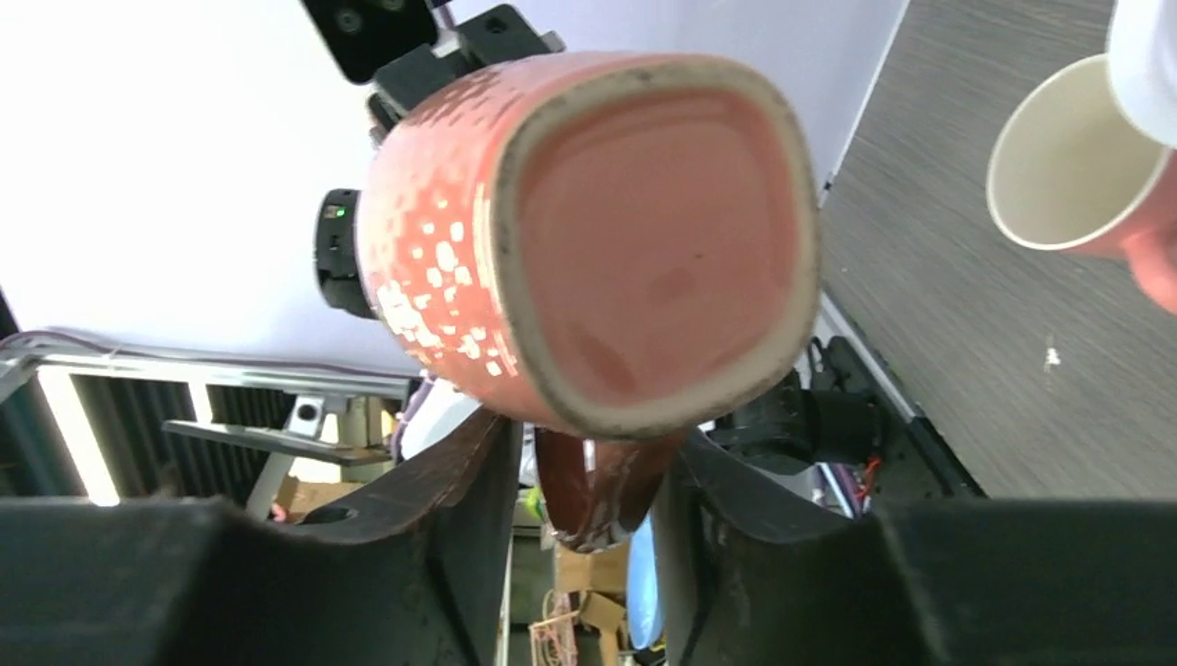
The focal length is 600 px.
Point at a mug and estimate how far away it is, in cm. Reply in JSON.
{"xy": [586, 214], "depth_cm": 6.6}
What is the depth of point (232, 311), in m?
0.709
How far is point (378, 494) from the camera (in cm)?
8.1
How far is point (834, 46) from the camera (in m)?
0.632
